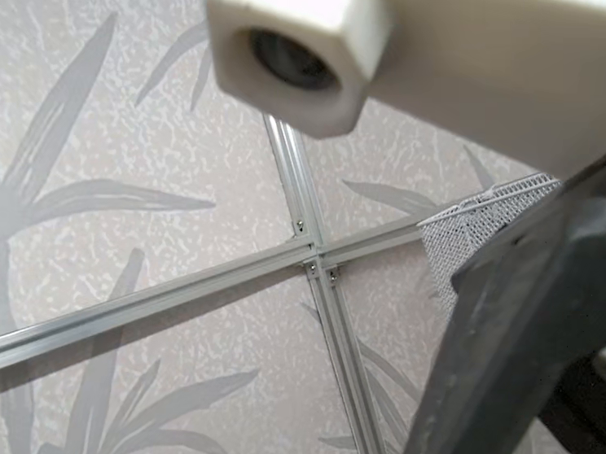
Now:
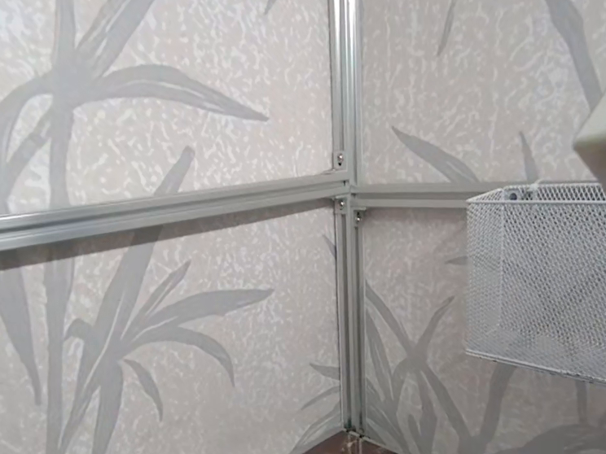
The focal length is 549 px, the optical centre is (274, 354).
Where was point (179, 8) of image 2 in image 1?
[101, 124]
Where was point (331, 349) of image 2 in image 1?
[339, 418]
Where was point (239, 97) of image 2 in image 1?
[181, 190]
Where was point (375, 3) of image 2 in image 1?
hidden
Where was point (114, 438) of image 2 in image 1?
out of view
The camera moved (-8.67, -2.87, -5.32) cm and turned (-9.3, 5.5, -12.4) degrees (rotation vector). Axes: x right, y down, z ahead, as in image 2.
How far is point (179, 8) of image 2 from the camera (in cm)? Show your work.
In image 1: (101, 124)
Lens distortion: small, but non-square pixels can throw off triangulation
Depth ≈ 64.9 cm
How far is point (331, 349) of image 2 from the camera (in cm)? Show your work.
In image 1: (339, 418)
Lens distortion: small
Corrected for the turn = (339, 418) rotated by (9.3, -5.5, 12.4) degrees = (281, 336)
Shift in x = 281 − 331 = -50 px
Pixels from centre = 281 − 274 = 7 px
Depth = (focal length × move right − pixels from centre × move ahead) ÷ shift = (549 × (-8.67) − 7 × (-5.32)) ÷ (-50) = (-4759.83 − (-37.24)) ÷ (-50) = -4722.59 ÷ (-50) = 94.5 cm
